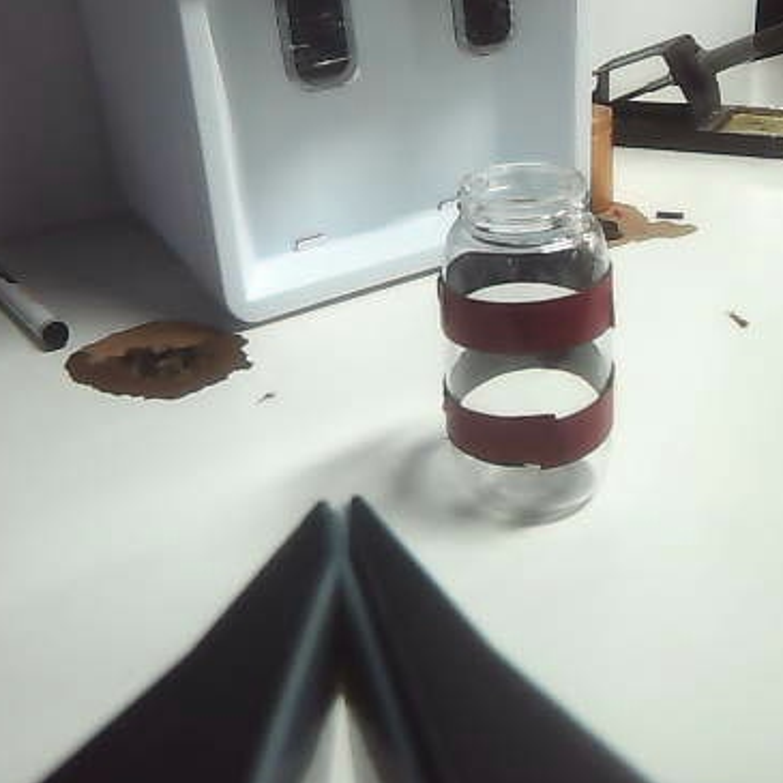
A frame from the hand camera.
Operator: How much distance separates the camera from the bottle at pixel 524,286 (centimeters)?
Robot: 34.3 centimeters.
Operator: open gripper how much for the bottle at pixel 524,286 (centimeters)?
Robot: 5.9 centimeters.
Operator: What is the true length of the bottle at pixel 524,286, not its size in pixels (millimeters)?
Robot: 138 millimeters.
